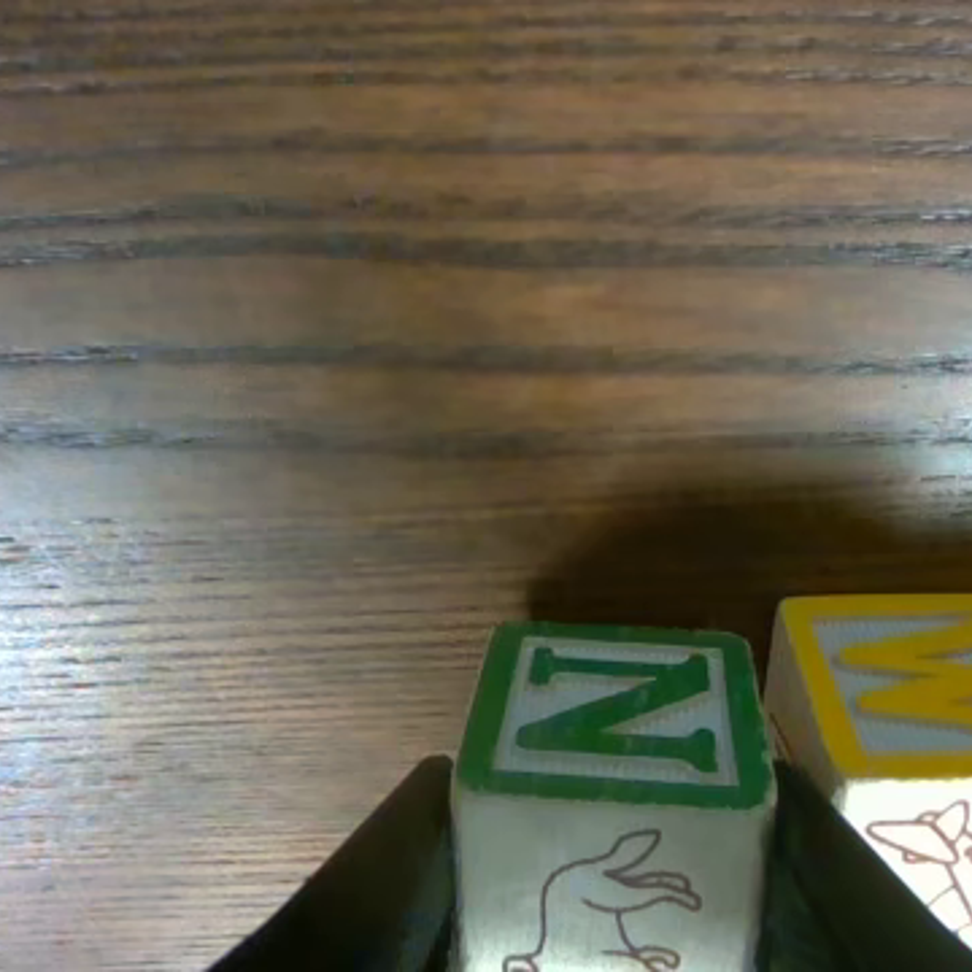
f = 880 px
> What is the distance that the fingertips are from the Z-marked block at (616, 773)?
1.9cm
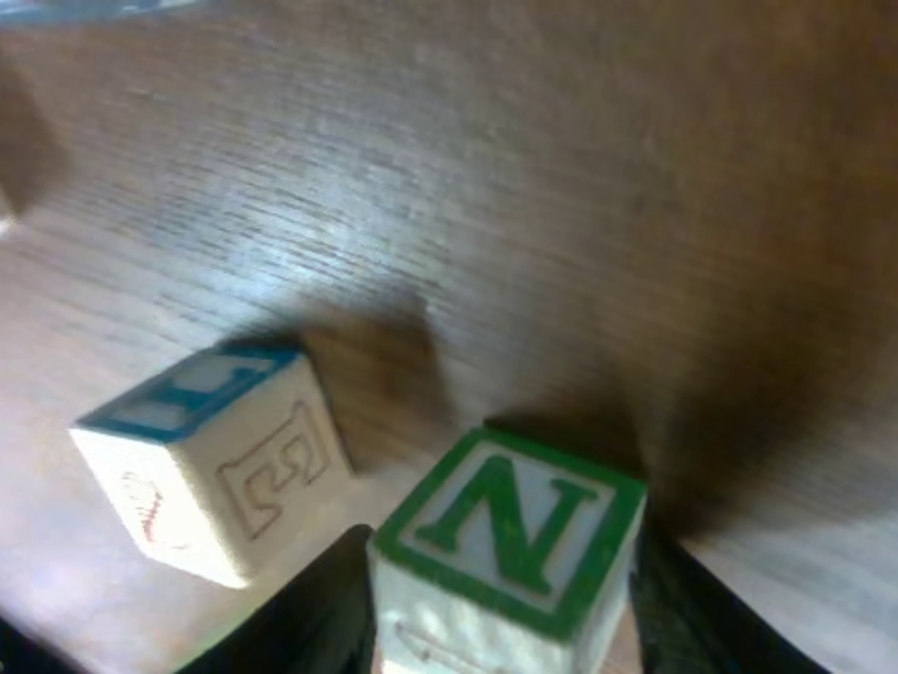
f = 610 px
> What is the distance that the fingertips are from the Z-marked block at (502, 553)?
1.3cm
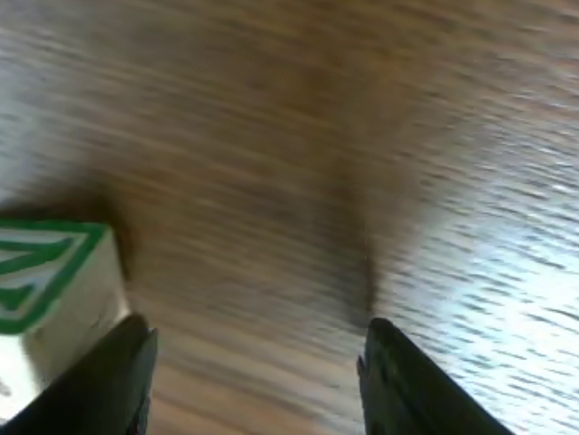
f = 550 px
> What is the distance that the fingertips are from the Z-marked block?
4.1cm
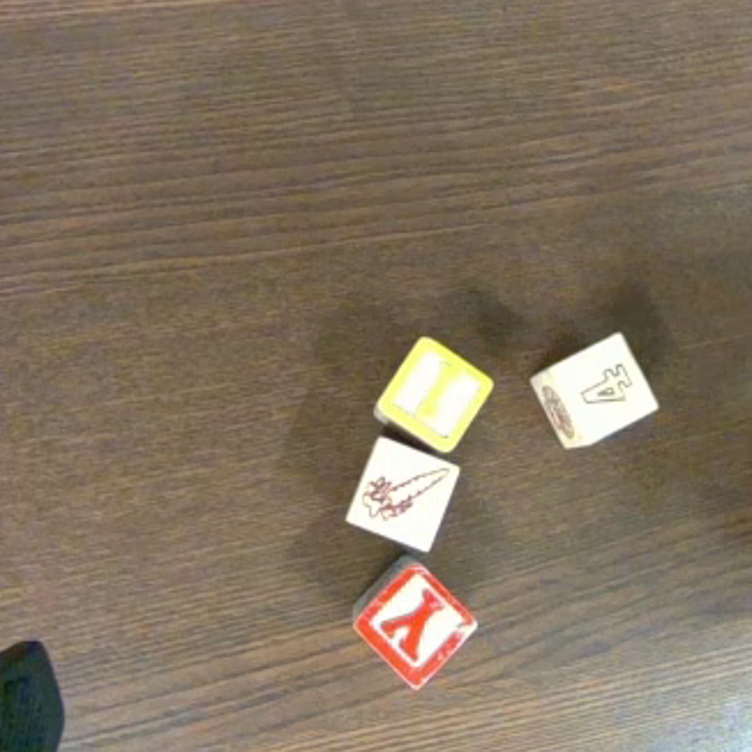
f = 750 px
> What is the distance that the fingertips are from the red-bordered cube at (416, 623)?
15.4cm
